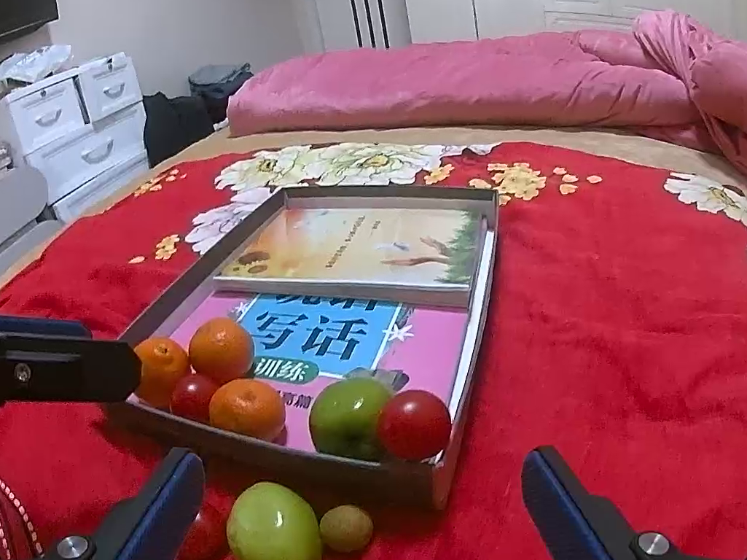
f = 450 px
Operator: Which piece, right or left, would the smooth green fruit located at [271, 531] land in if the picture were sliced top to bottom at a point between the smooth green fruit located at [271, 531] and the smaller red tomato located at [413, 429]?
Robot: left
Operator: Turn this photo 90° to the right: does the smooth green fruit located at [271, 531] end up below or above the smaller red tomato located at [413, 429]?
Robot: above
